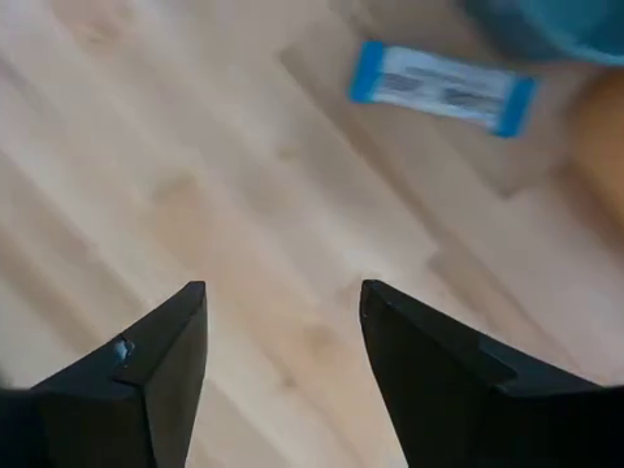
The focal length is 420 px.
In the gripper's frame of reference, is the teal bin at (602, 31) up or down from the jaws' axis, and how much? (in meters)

Up 0.076 meters

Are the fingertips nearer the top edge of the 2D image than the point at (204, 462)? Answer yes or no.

Yes

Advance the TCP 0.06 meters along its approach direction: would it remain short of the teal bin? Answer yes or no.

Yes

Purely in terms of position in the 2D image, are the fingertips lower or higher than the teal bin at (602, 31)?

Lower

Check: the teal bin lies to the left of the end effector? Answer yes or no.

No

